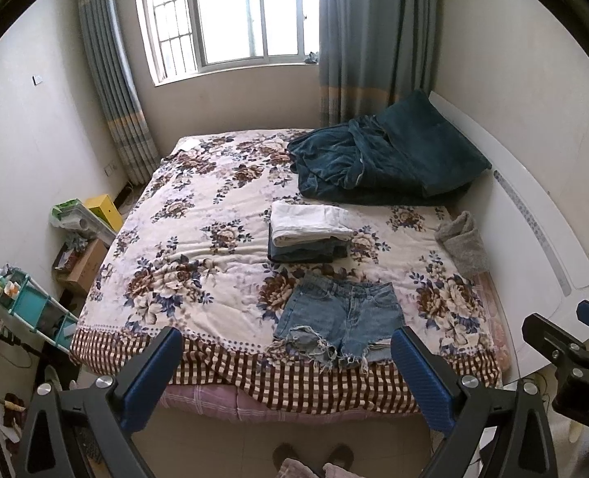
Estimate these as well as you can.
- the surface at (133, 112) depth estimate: 1689mm
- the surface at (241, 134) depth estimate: 1771mm
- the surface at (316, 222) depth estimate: 938mm
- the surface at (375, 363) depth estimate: 704mm
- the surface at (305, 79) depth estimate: 1679mm
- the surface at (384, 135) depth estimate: 1341mm
